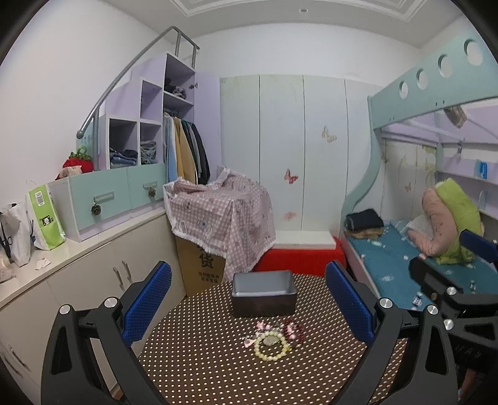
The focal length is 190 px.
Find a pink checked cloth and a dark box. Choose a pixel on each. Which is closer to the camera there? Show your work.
Pink checked cloth: pixel (227, 217), depth ≈ 103.6 cm
Dark box: pixel (260, 293), depth ≈ 38.2 cm
Comparison: 38.2 < 103.6
Closer: dark box
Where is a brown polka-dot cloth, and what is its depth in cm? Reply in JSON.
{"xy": [196, 359], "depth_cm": 27.2}
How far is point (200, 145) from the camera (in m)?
1.57
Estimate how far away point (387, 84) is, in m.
1.24
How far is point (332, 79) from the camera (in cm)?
136.6
